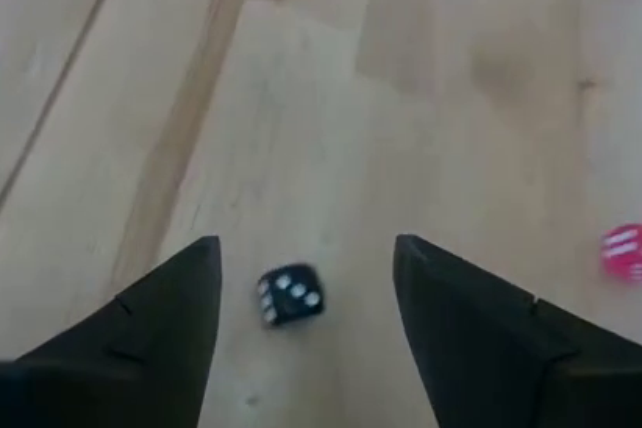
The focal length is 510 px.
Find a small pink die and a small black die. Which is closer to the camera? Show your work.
Small pink die: pixel (633, 252), depth ≈ 16.0 cm
Small black die: pixel (291, 296), depth ≈ 13.1 cm
Compare the depths: 13.1 < 16.0
Answer: small black die
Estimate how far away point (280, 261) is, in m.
0.144
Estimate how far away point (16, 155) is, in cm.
14.1
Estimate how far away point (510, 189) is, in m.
0.169
